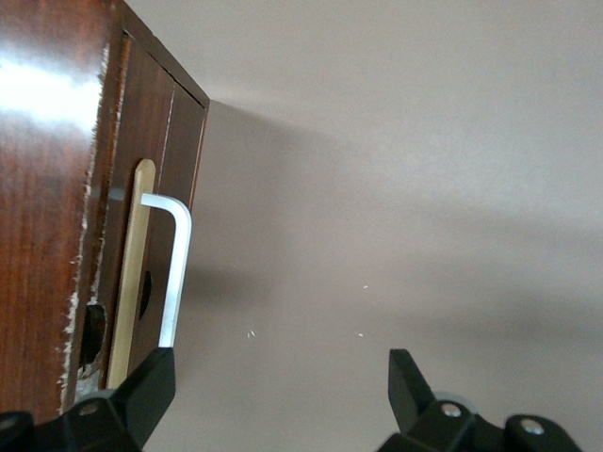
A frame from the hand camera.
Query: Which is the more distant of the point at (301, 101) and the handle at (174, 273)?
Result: the point at (301, 101)
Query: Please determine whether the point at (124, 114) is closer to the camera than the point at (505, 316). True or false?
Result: true
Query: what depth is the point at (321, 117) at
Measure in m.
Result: 0.373 m
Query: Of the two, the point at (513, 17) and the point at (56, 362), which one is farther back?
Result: the point at (513, 17)
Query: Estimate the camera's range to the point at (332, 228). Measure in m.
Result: 0.388 m
